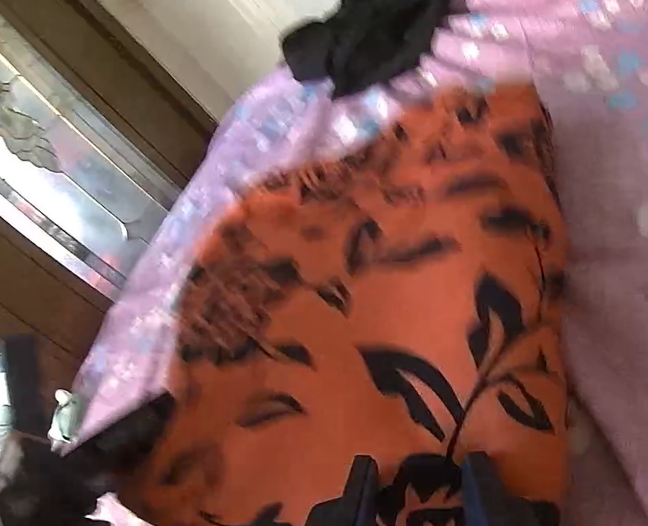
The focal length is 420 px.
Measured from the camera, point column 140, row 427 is 184 millimeters away.
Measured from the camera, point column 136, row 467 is 177 millimeters away.
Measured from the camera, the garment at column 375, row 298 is 160 millimeters away.
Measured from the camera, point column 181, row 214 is 651 millimeters away.
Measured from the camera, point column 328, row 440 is 130 millimeters away.
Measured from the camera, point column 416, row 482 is 107 millimeters away.
